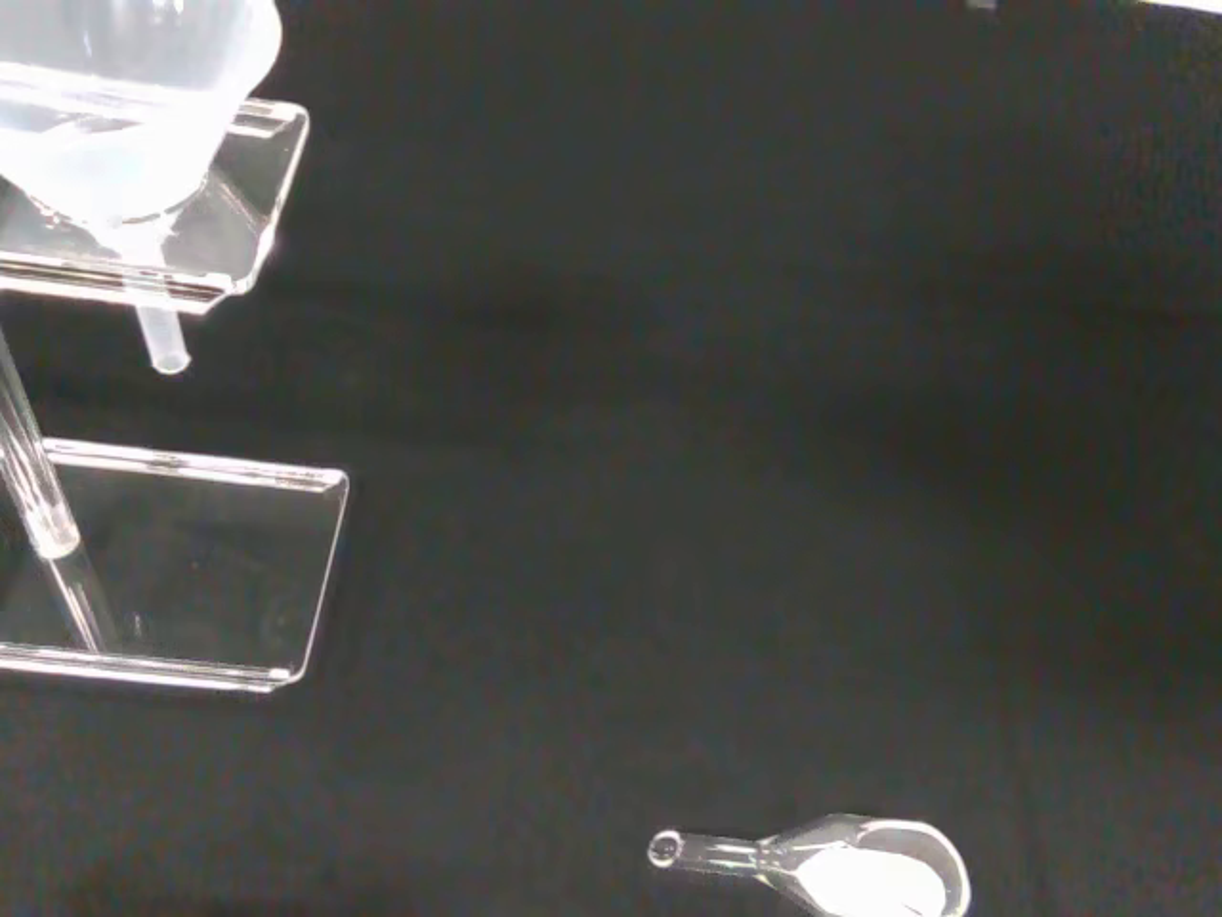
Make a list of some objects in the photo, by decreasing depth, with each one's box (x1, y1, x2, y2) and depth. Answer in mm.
1. clear acrylic stand: [649, 814, 972, 917]; 396 mm
2. clear acrylic stand: [0, 0, 348, 693]; 275 mm

